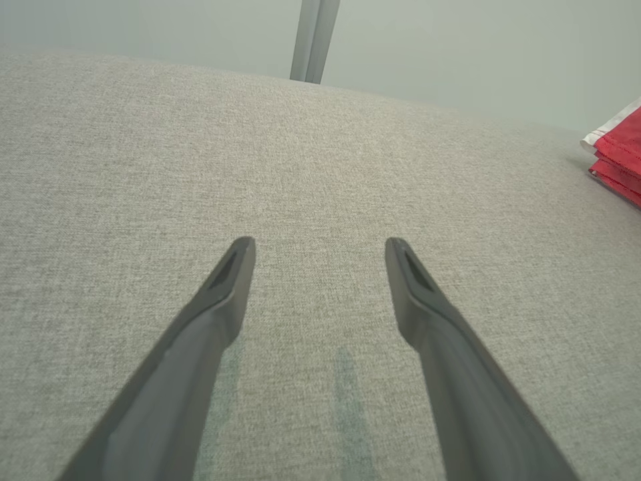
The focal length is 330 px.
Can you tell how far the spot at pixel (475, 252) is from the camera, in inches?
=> 8.0 in
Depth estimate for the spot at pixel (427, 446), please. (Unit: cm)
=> 12.9 cm
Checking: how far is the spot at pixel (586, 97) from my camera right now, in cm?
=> 81.3 cm
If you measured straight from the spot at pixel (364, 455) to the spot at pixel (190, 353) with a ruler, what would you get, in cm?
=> 8.9 cm
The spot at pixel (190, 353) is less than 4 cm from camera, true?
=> nope
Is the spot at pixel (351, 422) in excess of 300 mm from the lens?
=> nope
